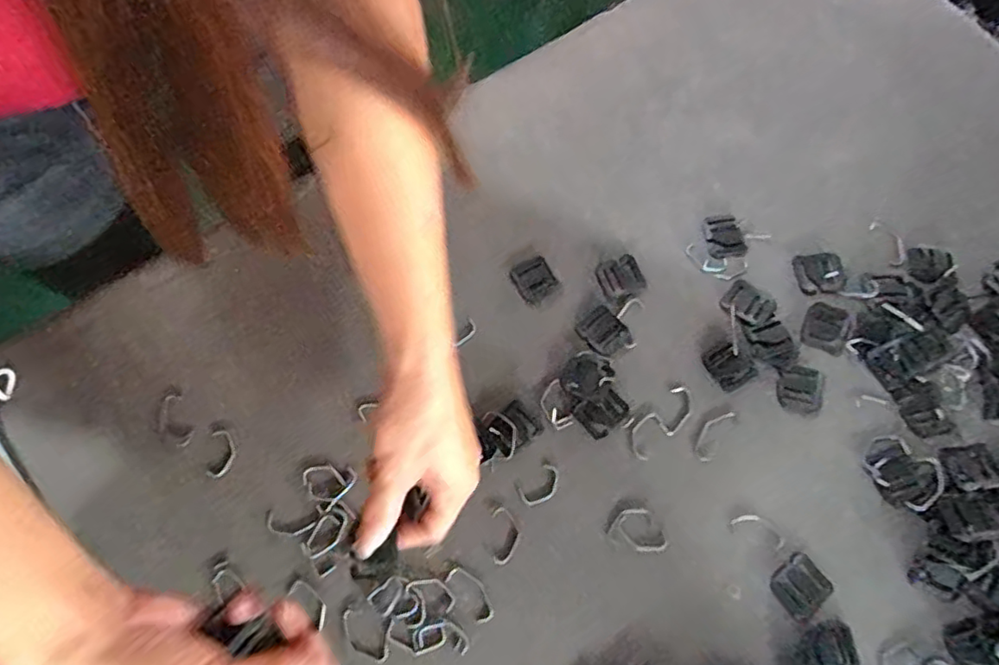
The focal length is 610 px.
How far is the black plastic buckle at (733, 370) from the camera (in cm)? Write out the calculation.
Endpoints: (713, 346), (743, 386)
Actual span ≈ 3.7 cm
Apparent span = √((743 − 713)² + (386 − 346)²) = 50 px
Distance from the camera = focal length × actual span / apparent span = 610 × 3.7 / 50 = 45.1 cm
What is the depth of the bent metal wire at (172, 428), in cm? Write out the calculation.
Endpoints: (166, 392), (184, 447)
Actual span ≈ 4.1 cm
Apparent span = √((184 − 166)² + (447 − 392)²) = 58 px
Distance from the camera = focal length × actual span / apparent span = 610 × 4.1 / 58 = 43.1 cm
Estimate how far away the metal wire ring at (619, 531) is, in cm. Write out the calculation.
Endpoints: (606, 533), (662, 533)
Actual span ≈ 3.8 cm
Apparent span = 662 − 606 = 56 px
Distance from the camera = focal length × actual span / apparent span = 610 × 3.8 / 56 = 41.4 cm
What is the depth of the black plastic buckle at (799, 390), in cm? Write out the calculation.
Endpoints: (800, 365), (800, 414)
Actual span ≈ 3.6 cm
Apparent span = 414 − 365 = 49 px
Distance from the camera = focal length × actual span / apparent span = 610 × 3.6 / 49 = 44.8 cm
